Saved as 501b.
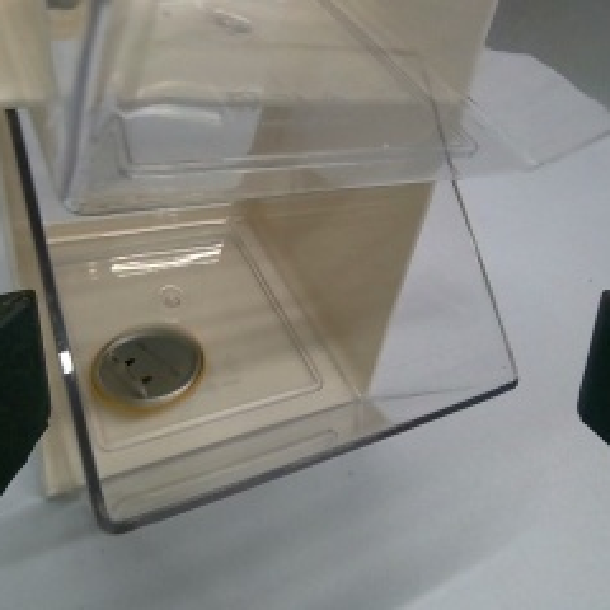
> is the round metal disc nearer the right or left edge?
left
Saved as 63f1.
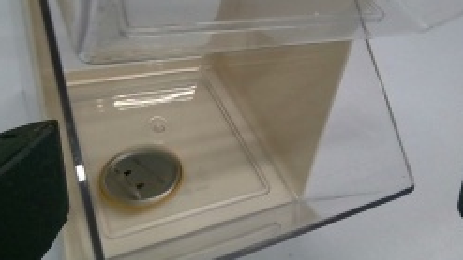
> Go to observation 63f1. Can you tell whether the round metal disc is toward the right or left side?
left
